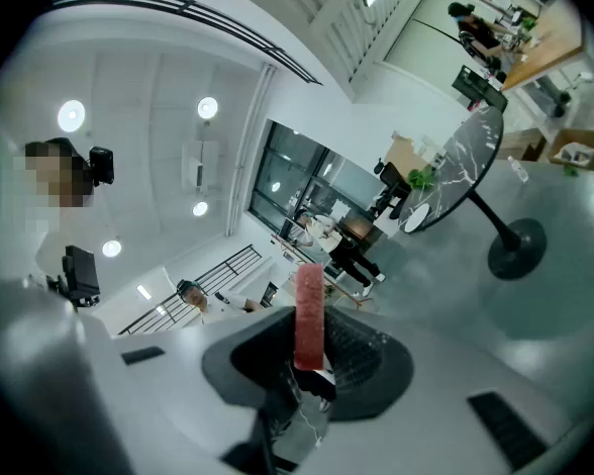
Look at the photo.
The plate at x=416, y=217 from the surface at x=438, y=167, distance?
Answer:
0.39 meters
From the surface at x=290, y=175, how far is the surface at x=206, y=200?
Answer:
3.19 meters
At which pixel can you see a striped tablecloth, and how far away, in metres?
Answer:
No striped tablecloth in view, so I can't say.
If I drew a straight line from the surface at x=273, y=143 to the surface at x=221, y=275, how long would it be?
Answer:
4.86 meters
